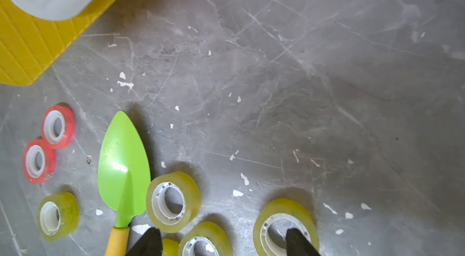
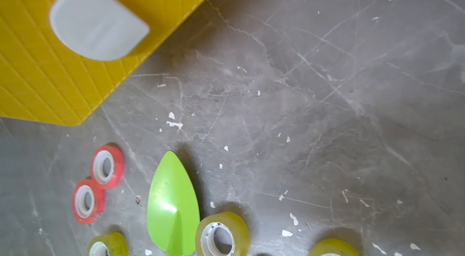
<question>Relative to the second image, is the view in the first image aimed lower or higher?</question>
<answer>lower</answer>
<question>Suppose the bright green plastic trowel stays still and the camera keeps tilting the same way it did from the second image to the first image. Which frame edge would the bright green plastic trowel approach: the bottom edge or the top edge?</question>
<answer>the top edge</answer>
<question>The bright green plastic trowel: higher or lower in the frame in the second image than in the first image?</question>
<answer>lower</answer>
